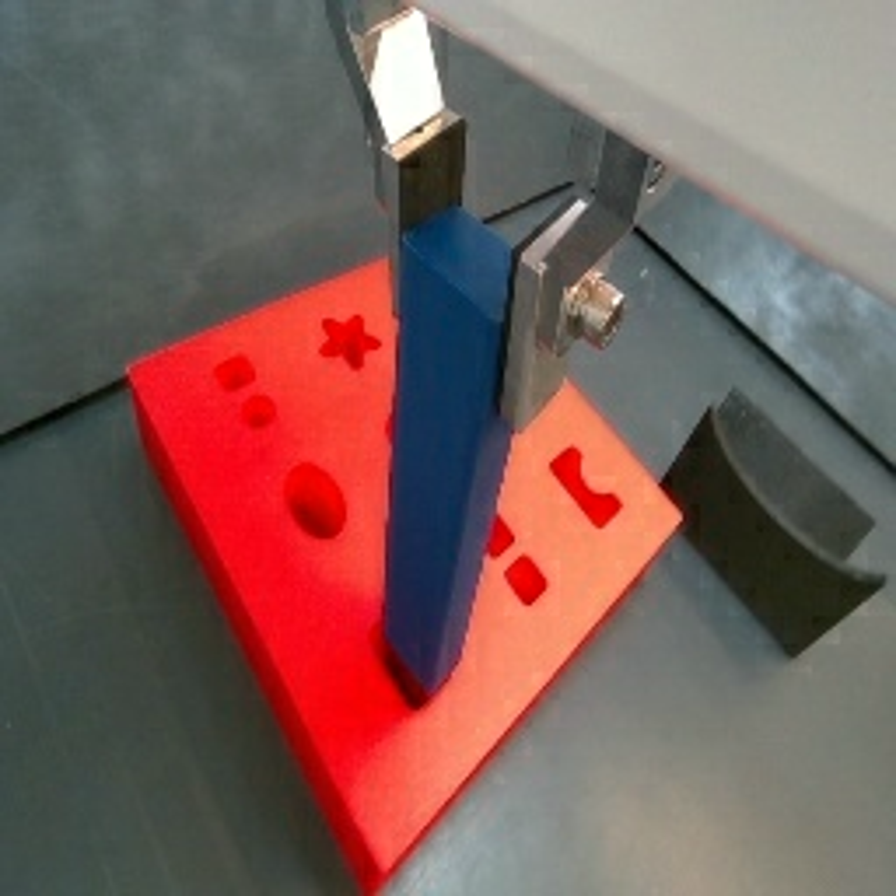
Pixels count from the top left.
Not the length, the width: how wide is the blue bar at (449, 435)?
Maybe 3.6 cm.

depth from camera for the blue bar at (449, 435)
About 15.3 cm.

How far is the red block at (267, 432) to the blue bar at (449, 435)?
Looks like 16.7 cm.

Estimate the distance between the camera and the red block at (267, 432).
Depth: 29.1 cm.

